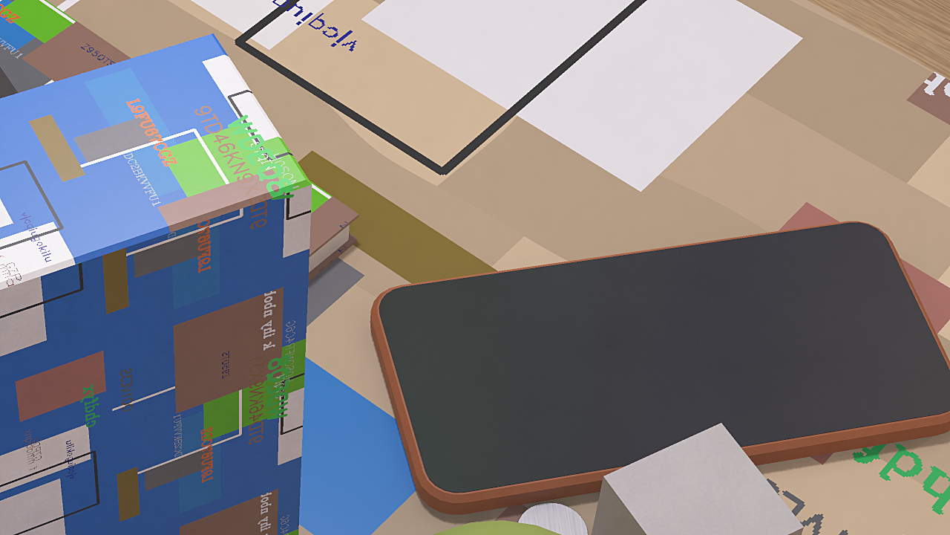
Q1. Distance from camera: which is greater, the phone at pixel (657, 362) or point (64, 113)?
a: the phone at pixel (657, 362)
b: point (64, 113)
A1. a

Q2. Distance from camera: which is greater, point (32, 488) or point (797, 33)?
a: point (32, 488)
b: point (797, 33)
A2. b

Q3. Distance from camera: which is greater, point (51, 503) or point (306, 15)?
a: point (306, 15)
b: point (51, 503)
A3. a

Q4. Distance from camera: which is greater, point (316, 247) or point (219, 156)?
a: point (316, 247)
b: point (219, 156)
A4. a

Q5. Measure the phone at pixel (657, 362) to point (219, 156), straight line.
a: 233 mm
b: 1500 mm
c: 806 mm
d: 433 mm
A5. a

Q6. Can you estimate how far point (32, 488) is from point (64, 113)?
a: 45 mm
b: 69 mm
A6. b

